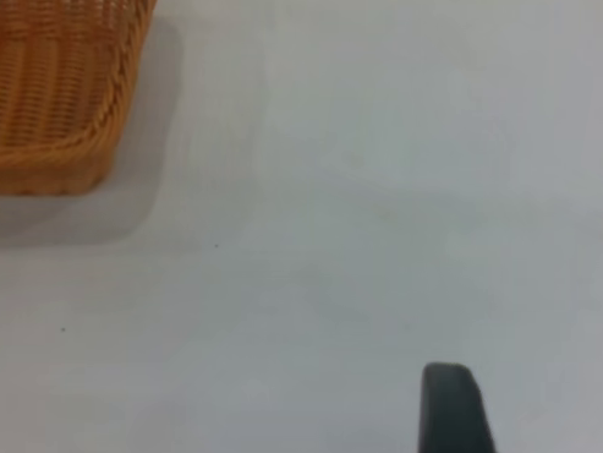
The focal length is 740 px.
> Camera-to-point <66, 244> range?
It's 46.7 centimetres away.
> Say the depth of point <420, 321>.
I'd say 45.5 centimetres.
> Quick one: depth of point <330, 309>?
Roughly 45.5 centimetres.
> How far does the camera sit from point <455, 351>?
Depth: 44.6 centimetres.
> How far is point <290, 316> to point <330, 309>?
~2.5 centimetres
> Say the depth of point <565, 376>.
It's 44.3 centimetres away.
